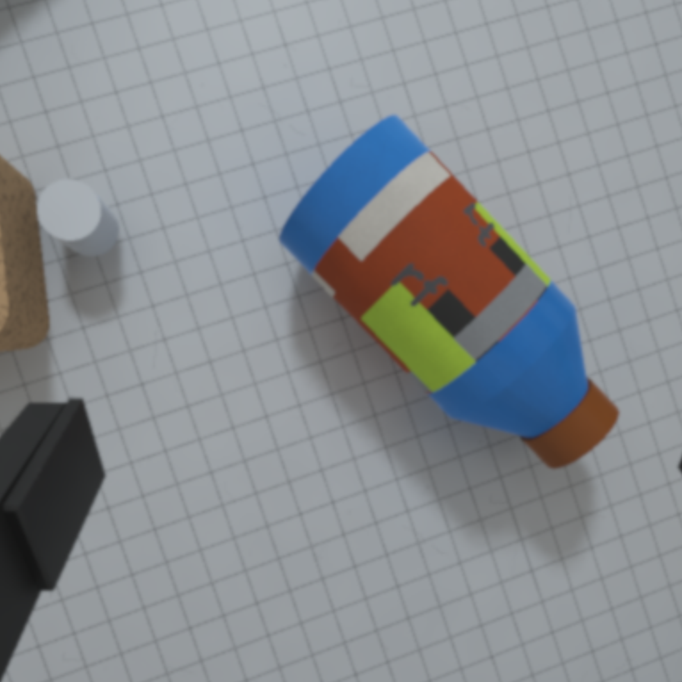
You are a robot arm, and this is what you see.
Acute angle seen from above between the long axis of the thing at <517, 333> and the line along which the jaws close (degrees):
46°
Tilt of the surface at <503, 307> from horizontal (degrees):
3°
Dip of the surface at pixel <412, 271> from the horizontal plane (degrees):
22°
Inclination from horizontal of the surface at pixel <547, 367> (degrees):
31°
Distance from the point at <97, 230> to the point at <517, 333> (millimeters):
136 mm
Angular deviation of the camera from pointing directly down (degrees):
8°
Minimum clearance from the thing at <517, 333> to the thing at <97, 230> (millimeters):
57 mm
